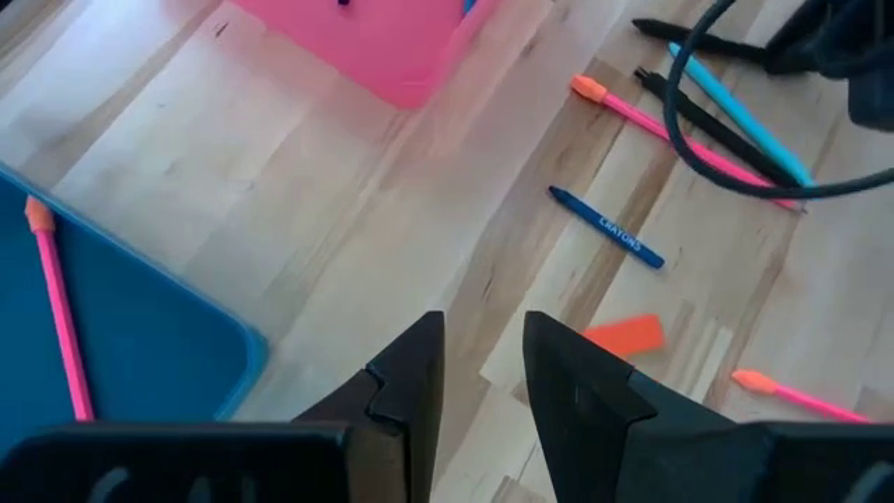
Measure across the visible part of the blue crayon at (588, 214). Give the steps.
Physical size ≈ 9.0 cm
Opposite edges: (549, 187), (662, 266)
Apparent size = sqrt((662 - 549)^2 + (266 - 187)^2) = 138 px
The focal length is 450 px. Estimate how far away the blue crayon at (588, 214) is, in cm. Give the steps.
Depth = focal length * physical size / apparent size = 450 * 9.0 / 138 = 29.3 cm
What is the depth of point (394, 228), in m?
0.282
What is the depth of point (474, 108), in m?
0.301
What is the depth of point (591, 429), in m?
0.071
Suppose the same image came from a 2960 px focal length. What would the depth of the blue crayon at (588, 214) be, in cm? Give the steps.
Depth = focal length * physical size / apparent size = 2960 * 9.0 / 138 = 193.0 cm
